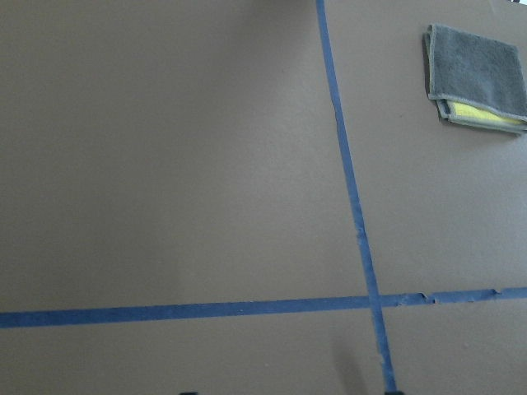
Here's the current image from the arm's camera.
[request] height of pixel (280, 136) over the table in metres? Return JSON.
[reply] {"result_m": 0.000}
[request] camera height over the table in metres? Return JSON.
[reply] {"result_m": 0.293}
